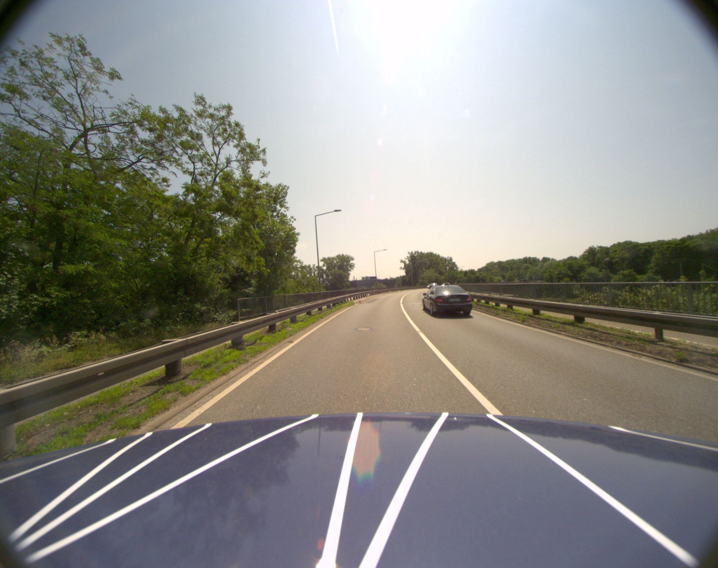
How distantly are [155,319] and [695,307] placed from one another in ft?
51.5

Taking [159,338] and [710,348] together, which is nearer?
[710,348]

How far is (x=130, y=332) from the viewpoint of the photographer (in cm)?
702

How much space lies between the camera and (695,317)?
742cm

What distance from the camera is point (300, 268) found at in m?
22.5

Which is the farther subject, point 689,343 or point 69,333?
point 69,333

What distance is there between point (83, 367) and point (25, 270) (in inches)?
104

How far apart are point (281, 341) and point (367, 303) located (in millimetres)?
15575

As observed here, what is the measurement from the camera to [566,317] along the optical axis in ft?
24.0

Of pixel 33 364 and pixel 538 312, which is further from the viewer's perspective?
pixel 538 312

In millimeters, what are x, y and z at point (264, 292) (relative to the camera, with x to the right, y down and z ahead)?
(-5618, 326, 14694)

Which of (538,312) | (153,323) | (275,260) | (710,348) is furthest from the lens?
(275,260)

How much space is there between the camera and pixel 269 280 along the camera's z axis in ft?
48.1

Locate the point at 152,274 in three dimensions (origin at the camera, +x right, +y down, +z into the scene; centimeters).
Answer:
(-644, -37, 781)

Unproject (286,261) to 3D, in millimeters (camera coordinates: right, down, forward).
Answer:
(-4503, -1520, 15238)

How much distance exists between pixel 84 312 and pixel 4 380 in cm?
276

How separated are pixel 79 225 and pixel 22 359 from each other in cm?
309

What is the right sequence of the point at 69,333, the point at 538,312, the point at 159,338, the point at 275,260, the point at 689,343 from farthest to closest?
the point at 275,260 > the point at 538,312 > the point at 159,338 > the point at 69,333 > the point at 689,343

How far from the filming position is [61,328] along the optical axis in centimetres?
626

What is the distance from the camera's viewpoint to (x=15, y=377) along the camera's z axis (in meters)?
4.52

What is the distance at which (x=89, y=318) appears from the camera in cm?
654

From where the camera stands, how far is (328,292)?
84.6 feet

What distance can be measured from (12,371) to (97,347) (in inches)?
56.7
